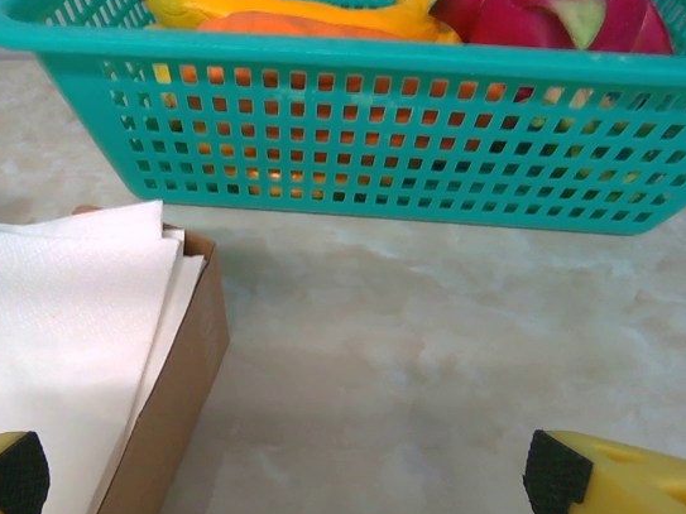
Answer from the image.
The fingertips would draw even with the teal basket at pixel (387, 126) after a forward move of 6 inches.
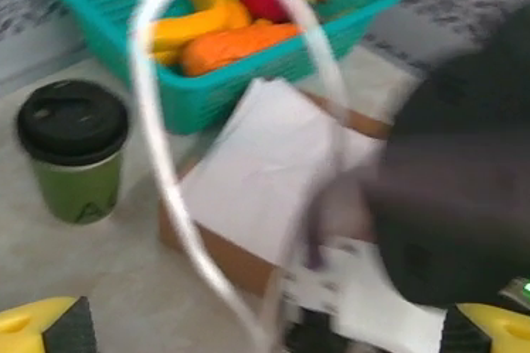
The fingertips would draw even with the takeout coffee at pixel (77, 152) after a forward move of 12 inches.
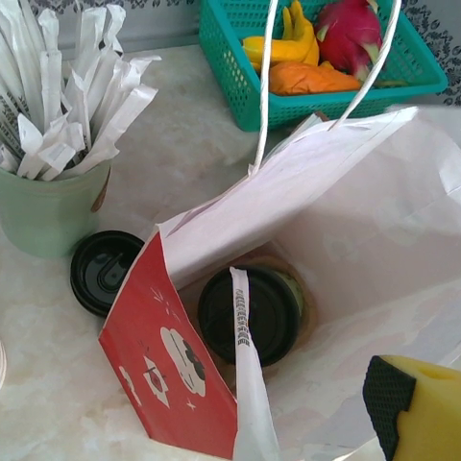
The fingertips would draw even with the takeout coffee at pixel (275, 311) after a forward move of 7 inches.
